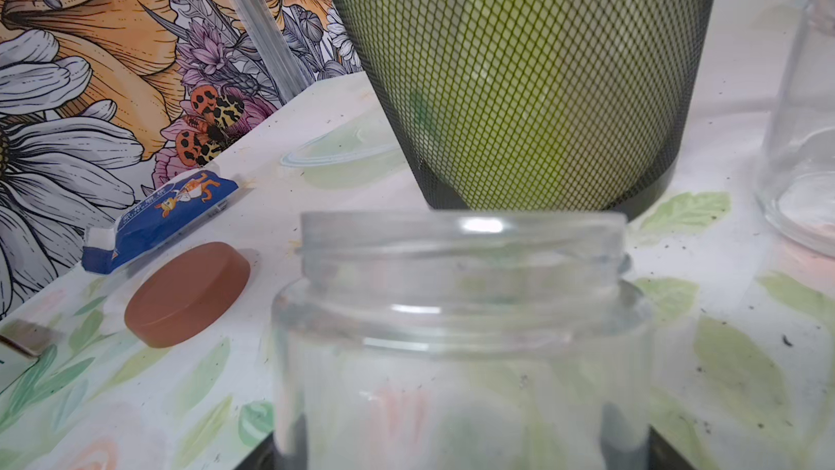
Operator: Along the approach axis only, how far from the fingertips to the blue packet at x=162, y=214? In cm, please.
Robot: 25.3 cm
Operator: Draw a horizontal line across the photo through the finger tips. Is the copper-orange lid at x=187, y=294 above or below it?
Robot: above
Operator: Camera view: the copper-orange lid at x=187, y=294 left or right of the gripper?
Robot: left
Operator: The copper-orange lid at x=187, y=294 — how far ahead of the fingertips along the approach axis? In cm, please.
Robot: 13.2 cm
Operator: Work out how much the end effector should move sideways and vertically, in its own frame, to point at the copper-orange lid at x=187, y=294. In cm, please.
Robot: left: 19.0 cm / down: 5.5 cm
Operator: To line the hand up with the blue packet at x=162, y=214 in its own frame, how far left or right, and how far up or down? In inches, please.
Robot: left: 11.9 in / down: 2.1 in
